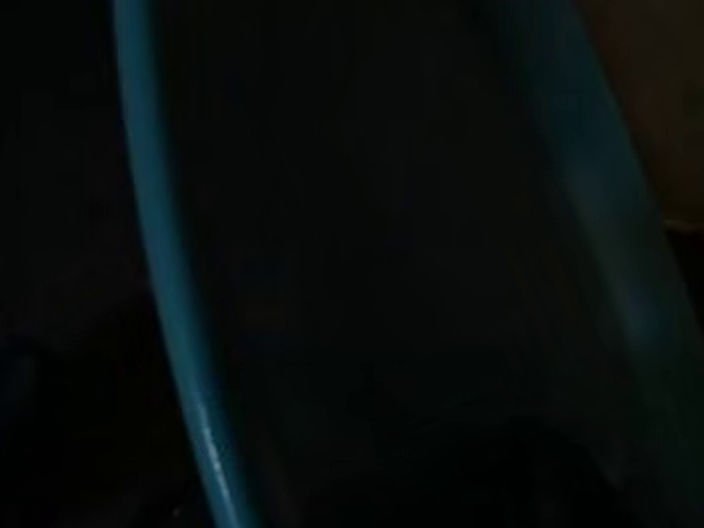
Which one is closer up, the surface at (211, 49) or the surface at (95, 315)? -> surface at (211, 49)
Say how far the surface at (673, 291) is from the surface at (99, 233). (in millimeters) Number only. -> 511
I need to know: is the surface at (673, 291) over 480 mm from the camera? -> no
